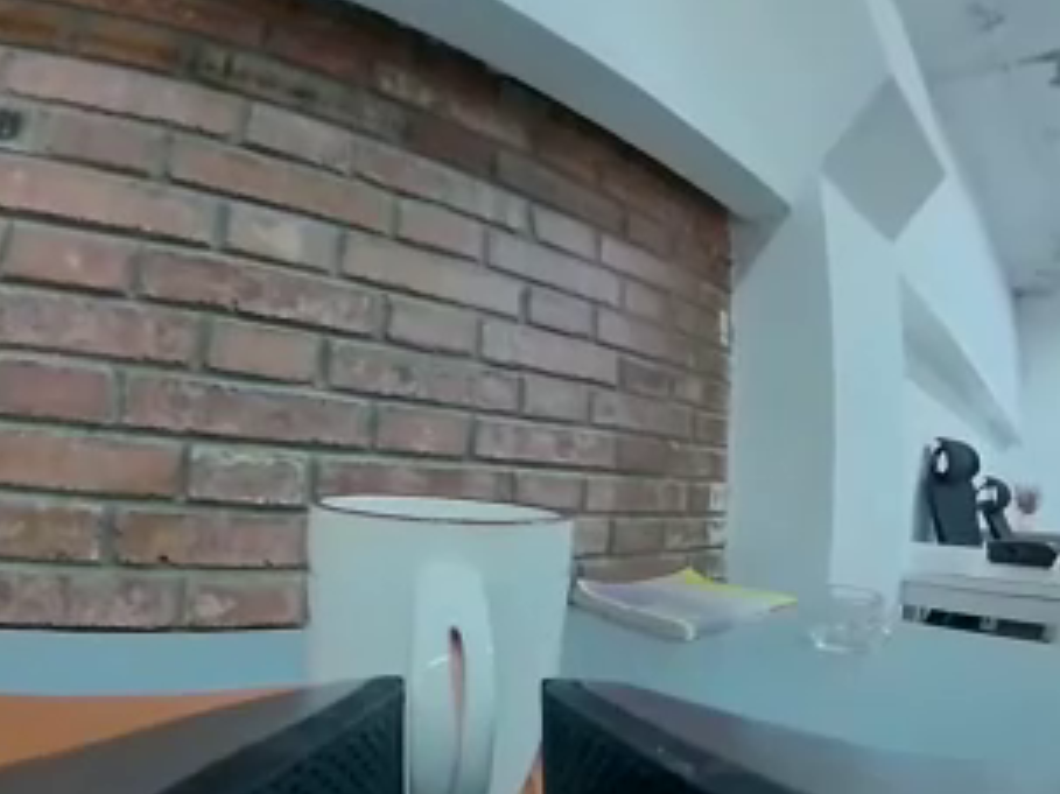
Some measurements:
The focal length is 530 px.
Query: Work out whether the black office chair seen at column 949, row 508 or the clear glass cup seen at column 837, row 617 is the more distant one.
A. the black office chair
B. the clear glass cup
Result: A.
